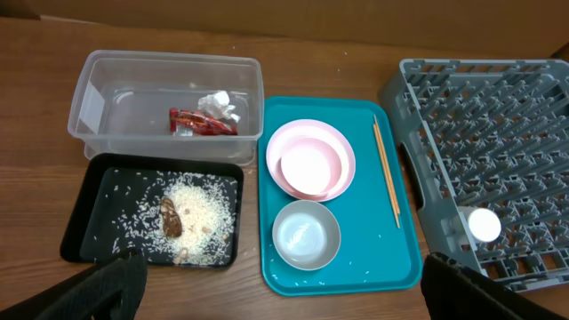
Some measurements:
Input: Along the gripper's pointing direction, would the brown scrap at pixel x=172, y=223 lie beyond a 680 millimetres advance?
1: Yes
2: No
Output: 2: No
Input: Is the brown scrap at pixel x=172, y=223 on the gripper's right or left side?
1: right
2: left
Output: 2: left
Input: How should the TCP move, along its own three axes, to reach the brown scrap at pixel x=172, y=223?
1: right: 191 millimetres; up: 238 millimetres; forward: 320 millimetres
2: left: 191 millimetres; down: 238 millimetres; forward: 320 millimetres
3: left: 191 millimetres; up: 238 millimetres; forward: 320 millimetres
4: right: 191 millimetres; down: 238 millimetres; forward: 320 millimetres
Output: 2: left: 191 millimetres; down: 238 millimetres; forward: 320 millimetres
